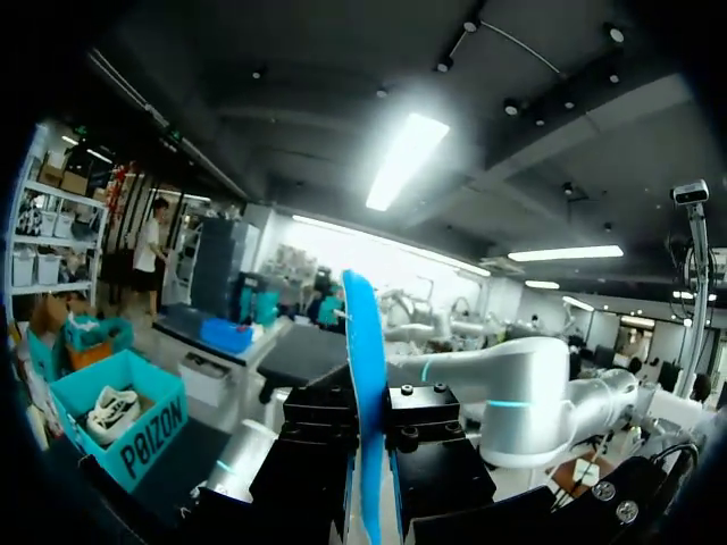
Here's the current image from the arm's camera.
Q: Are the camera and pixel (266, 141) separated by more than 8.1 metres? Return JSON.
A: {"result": false}
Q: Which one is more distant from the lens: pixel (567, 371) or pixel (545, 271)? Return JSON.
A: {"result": "pixel (545, 271)"}
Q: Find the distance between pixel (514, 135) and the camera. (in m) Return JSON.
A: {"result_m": 1.7}
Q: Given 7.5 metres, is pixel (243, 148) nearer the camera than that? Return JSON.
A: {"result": true}
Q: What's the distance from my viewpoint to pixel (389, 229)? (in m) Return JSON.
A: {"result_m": 5.5}
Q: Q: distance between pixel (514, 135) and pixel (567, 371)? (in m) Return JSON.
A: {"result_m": 2.4}
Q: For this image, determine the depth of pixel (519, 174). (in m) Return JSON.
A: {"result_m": 2.5}
